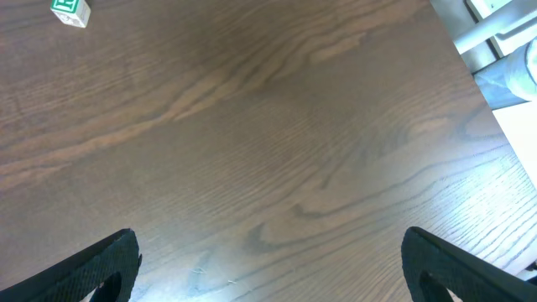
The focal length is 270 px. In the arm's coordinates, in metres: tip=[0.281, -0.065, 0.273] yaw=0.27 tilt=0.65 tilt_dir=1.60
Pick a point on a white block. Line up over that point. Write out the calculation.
White block: at (75, 16)
Where the gripper would land: (229, 217)
Gap right in the image ≈ -0.208 m
Gap up in the image ≈ 0.256 m
Image right, in the arm's axes = (cos(yaw), sin(yaw)) = (cos(0.27), sin(0.27)) = (0.964, 0.267)
Image up, in the arm's axes = (-sin(yaw), cos(yaw)) = (-0.267, 0.964)
Move = gap right × image right + gap up × image up = -0.208 × (0.964, 0.267) + 0.256 × (-0.267, 0.964) = (-0.269, 0.191) m
New position = tip + move = (0.281, -0.065) + (-0.269, 0.191) = (0.012, 0.126) m
Distance to move = √((-0.269)² + 0.191²) = 0.330 m
Lined up to begin with (within 0.02 m)? 0.330 ≥ 0.02, so no
